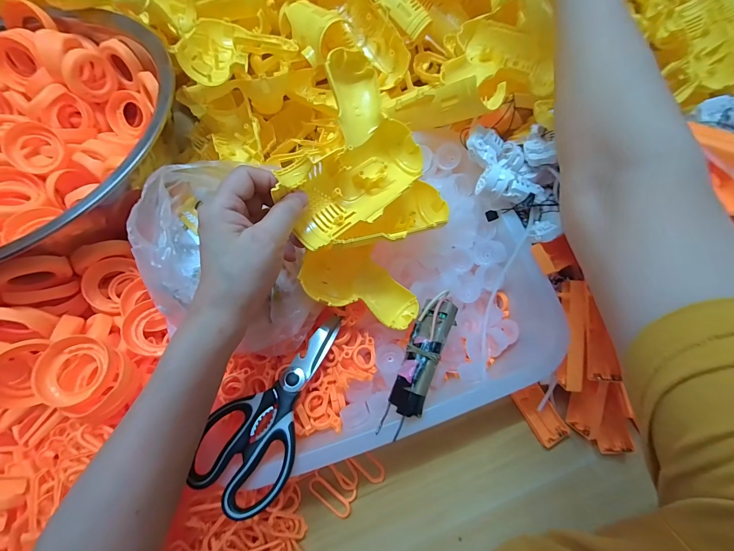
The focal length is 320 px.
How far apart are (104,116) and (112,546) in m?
0.490

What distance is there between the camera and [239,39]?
0.412 metres

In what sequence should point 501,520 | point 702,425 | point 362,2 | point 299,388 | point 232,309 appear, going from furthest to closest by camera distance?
point 362,2, point 501,520, point 299,388, point 232,309, point 702,425

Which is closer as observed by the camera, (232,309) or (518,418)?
(232,309)

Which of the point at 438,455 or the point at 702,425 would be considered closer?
the point at 702,425

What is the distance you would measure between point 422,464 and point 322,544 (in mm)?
135

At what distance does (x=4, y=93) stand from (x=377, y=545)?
700mm

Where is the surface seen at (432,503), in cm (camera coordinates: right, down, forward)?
(7.4, 25.7, 36.0)

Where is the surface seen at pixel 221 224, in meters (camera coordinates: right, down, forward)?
(-0.101, -0.035, 0.222)

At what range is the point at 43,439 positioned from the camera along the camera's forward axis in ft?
0.978

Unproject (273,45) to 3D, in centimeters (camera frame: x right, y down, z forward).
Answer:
(-12.2, -30.1, 42.0)

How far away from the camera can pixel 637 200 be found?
19.3 cm

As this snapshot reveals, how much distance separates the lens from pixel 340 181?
282mm

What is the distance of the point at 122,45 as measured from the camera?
0.403 meters

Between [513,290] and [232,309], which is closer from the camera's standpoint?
[232,309]

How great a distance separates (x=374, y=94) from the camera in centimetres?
27.0

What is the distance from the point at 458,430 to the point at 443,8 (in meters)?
0.561

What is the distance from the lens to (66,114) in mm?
420

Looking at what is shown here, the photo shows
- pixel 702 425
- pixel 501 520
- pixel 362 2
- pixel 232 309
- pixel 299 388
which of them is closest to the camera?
pixel 702 425

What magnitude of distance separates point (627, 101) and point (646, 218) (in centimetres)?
8.0

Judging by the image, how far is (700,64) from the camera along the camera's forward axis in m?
0.442

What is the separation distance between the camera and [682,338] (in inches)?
6.28

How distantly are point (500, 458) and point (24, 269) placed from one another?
534 millimetres
